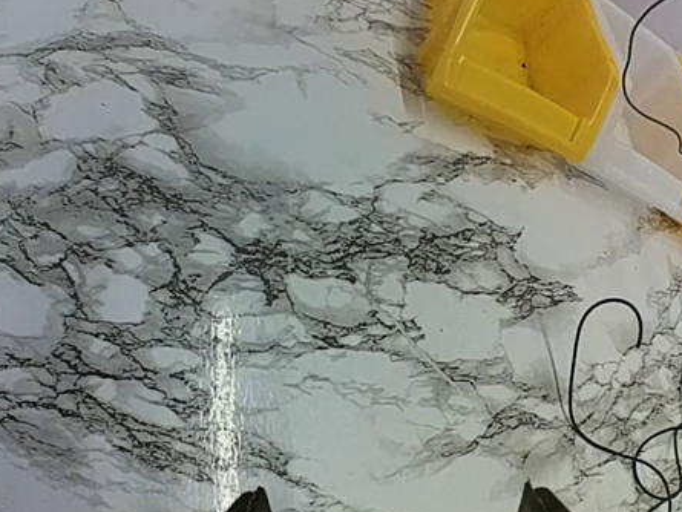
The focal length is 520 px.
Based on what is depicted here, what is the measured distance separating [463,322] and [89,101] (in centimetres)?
21.8

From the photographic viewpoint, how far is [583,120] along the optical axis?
305 millimetres

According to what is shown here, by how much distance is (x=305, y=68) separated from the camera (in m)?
0.296

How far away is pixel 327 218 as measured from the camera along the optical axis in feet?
0.825

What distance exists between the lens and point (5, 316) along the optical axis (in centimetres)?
17.4

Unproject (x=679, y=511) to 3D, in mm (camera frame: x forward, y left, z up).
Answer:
(246, -207, -162)

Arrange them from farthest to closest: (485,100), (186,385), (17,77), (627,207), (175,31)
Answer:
(627,207)
(485,100)
(175,31)
(17,77)
(186,385)

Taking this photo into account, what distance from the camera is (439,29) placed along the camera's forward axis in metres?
0.306

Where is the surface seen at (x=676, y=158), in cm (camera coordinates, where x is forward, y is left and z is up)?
(35.9, -27.6, 8.1)

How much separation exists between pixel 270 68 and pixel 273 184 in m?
0.082

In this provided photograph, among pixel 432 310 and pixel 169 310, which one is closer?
pixel 169 310

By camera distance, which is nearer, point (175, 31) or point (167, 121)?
point (167, 121)

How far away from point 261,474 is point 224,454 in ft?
0.052

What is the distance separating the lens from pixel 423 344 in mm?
238

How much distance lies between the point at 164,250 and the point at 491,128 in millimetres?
233

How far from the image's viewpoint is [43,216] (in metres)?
0.197

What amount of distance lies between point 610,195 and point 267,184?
10.66 inches

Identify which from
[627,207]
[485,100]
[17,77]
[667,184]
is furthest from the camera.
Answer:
[627,207]

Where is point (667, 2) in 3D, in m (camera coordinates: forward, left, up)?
(0.470, -0.377, 0.300)

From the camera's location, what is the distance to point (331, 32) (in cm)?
32.2

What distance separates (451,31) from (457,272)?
0.465 feet

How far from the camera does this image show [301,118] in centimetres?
27.5

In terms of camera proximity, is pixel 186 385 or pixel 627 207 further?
pixel 627 207
